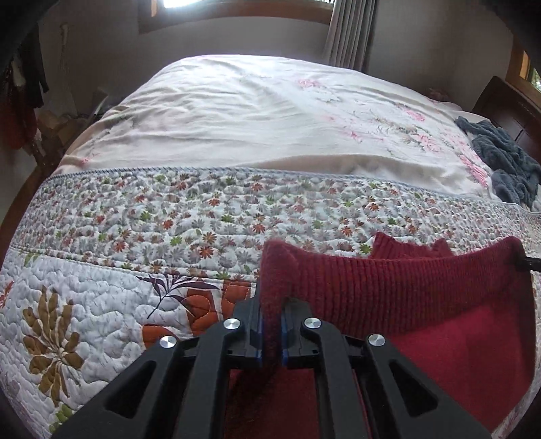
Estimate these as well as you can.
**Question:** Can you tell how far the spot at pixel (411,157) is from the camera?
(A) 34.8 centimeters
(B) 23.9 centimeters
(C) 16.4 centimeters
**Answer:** (A)

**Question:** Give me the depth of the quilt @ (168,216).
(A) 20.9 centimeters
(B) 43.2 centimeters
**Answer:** (A)

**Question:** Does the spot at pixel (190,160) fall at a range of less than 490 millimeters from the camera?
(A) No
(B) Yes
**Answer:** (B)

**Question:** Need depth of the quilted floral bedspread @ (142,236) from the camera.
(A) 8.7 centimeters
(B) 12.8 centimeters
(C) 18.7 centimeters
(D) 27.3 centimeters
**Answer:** (C)

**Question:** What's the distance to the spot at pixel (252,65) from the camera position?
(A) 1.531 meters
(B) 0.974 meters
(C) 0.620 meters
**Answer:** (C)

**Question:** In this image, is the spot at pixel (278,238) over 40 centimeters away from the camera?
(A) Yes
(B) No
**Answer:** (B)

